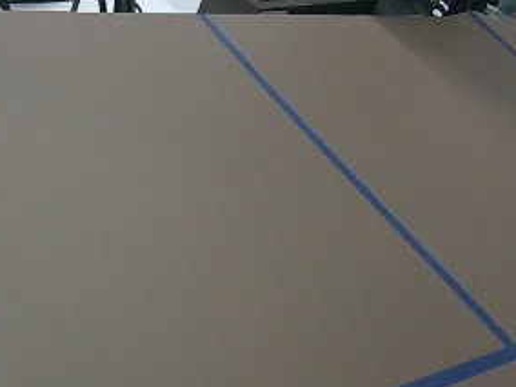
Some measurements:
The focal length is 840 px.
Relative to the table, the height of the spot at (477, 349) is 0 inches.
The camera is 13 inches above the table.
